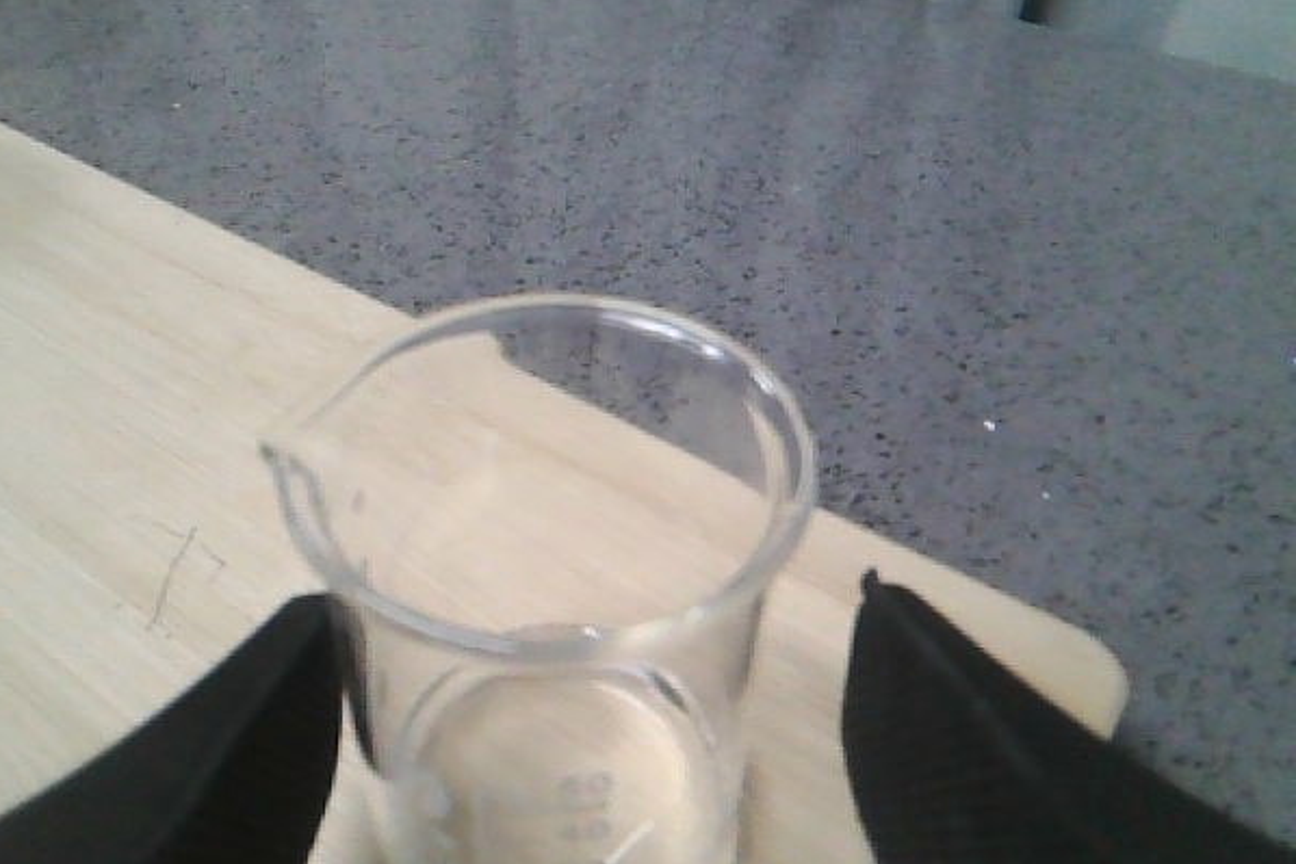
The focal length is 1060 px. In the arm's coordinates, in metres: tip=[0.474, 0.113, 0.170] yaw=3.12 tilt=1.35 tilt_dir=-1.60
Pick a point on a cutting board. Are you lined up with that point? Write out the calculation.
Cutting board: pixel (109, 349)
Going straight down, the gripper lands at: (613, 789)
Gap right in the image ≈ -0.096 m
Gap up in the image ≈ 0.099 m
Image right, in the arm's axes = (cos(yaw), sin(yaw)) = (cos(3.12), sin(3.12)) = (-1.000, 0.022)
Image up, in the arm's axes = (-sin(yaw), cos(yaw)) = (-0.022, -1.000)
Move = gap right × image right + gap up × image up = -0.096 × (-1.000, 0.022) + 0.099 × (-0.022, -1.000) = (0.094, -0.101) m
Goal = tip + move = (0.474, 0.113) + (0.094, -0.101) = (0.568, 0.012) m
Length of the move = √(0.094² + (-0.101)²) = 0.138 m
Lined up (within 0.02 m)? 0.138 ≥ 0.02, so no
